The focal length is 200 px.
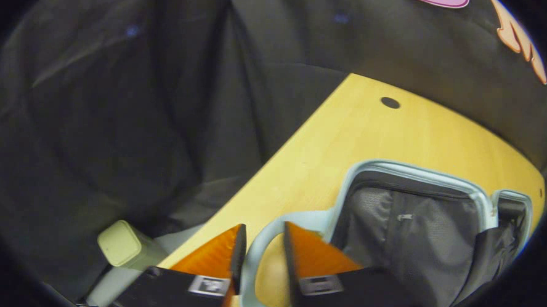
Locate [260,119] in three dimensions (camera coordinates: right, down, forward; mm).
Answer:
(-52, -159, 801)

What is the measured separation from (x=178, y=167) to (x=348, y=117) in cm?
59.3

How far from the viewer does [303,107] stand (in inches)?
28.33

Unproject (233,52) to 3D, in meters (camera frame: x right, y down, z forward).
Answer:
(-0.128, -0.377, 0.562)

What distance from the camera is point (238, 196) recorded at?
0.827 feet

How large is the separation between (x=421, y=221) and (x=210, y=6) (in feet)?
2.355

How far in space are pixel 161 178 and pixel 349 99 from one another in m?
0.668

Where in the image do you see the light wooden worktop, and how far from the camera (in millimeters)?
(364, 136), 340 millimeters

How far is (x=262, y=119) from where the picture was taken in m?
0.802

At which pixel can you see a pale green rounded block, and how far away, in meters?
(121, 243), 0.521 meters

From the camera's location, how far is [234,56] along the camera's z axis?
57.1 cm

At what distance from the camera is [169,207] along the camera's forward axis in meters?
0.721

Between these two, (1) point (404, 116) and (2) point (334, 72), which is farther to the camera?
(2) point (334, 72)

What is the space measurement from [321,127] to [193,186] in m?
0.631

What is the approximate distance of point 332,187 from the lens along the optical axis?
25.8cm

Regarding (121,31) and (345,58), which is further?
(345,58)

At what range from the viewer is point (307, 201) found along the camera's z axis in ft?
0.801

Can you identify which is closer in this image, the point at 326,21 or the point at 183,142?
the point at 326,21

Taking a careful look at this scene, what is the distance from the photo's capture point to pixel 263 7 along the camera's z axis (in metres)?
0.447
